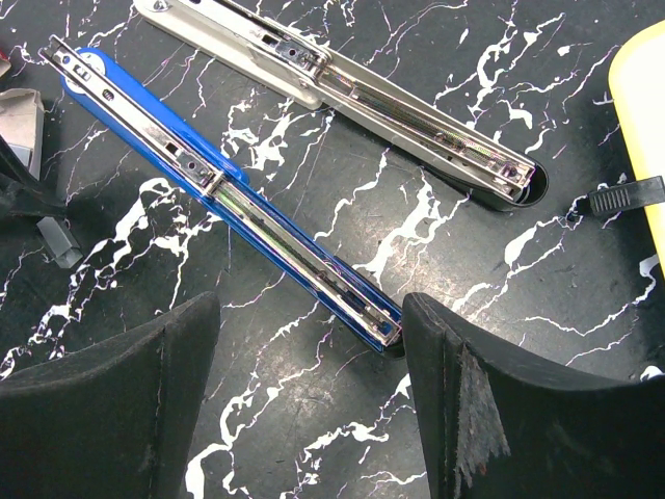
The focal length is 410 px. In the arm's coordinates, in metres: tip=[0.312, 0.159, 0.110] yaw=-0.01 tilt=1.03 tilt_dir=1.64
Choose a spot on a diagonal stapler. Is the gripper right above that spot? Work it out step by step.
Diagonal stapler: at (310, 73)
Where the gripper would land: (332, 303)
Error right in the picture ≈ -0.011 m
Error up in the picture ≈ 0.130 m
Picture right, in the arm's axes = (cos(yaw), sin(yaw)) = (cos(-0.01), sin(-0.01)) = (1.000, -0.010)
Picture up, in the arm's axes = (-sin(yaw), cos(yaw)) = (0.010, 1.000)
Move = error right · picture right + error up · picture up = -0.011 · (1.000, -0.010) + 0.130 · (0.010, 1.000) = (-0.010, 0.130) m
Target = tip + move = (0.312, 0.159) + (-0.010, 0.130) = (0.302, 0.289) m
Length of the move = √((-0.010)² + 0.130²) = 0.130 m
Lined up (within 0.02 m)? 0.130 ≥ 0.02, so no
